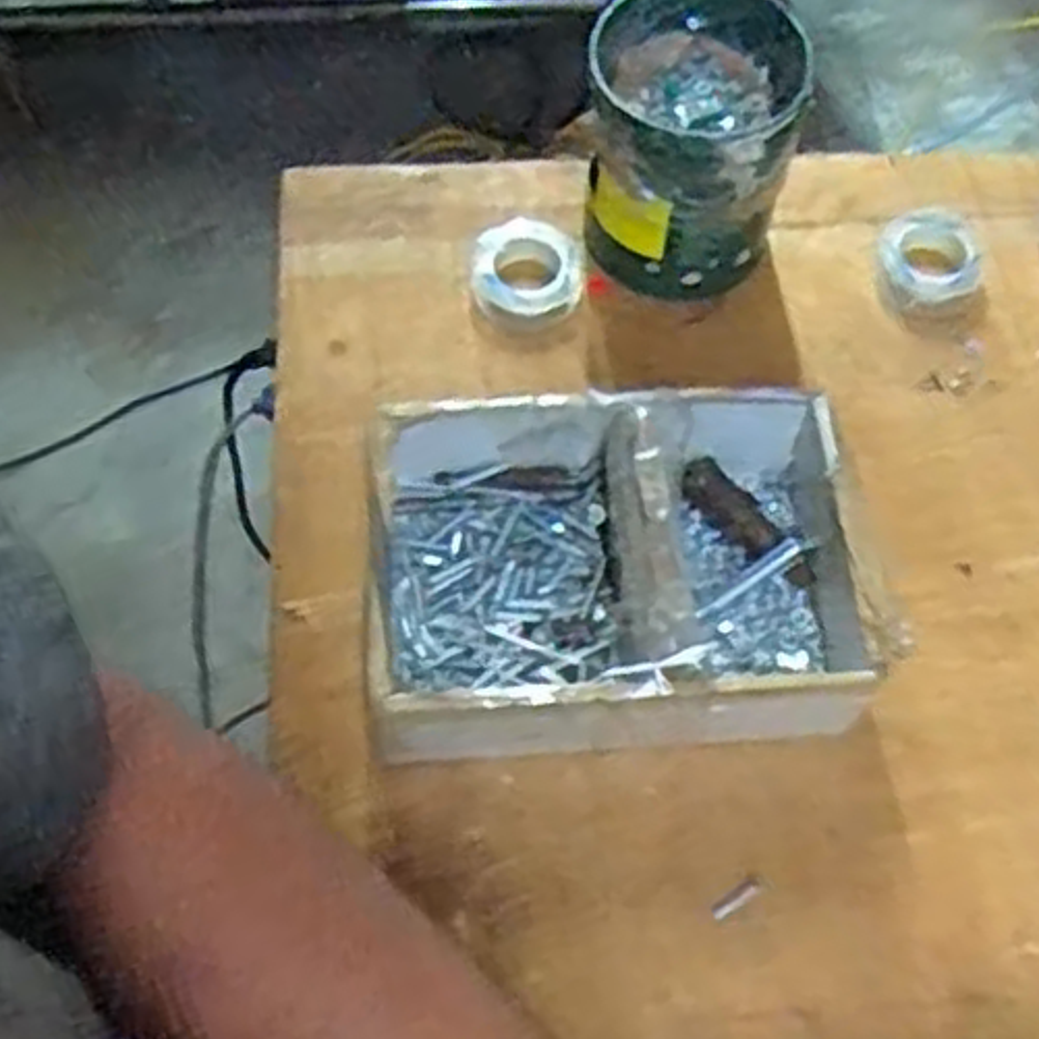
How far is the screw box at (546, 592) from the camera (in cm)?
60.3
